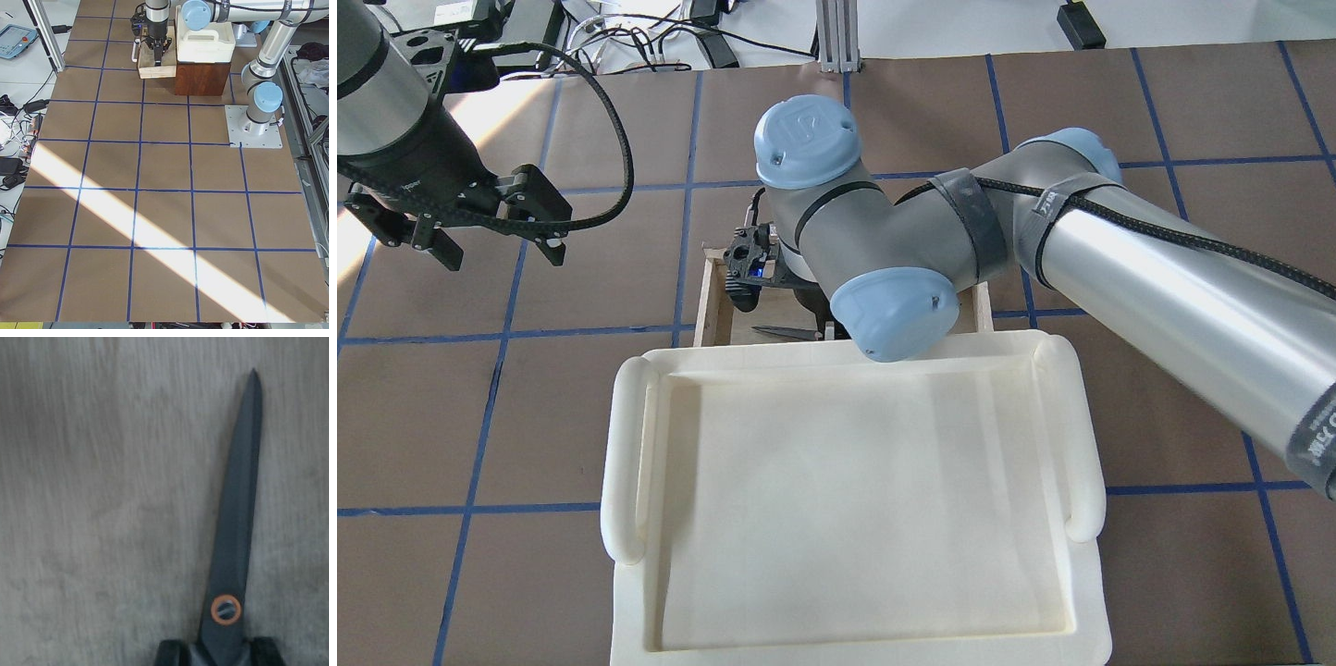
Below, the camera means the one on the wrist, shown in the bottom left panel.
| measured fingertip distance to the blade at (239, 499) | 7 centimeters |
